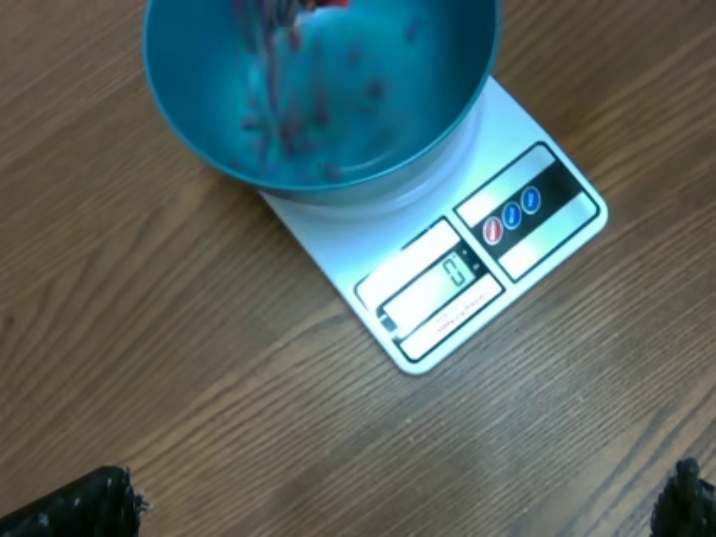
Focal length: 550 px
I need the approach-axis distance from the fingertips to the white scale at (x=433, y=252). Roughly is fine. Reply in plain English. Approx. 221 millimeters.
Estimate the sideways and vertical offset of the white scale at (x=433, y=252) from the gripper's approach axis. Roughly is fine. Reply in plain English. Go 16 millimeters right and 38 millimeters down.
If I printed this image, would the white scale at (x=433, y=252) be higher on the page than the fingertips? Yes.
